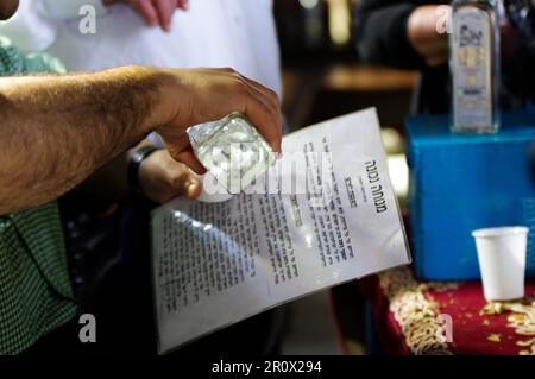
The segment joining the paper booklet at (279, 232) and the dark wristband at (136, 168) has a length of 28.6 cm.
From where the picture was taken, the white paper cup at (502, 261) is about 128.1 cm away.
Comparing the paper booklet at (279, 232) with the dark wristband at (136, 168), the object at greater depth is the dark wristband.
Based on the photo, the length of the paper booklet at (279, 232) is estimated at 27.2 cm.
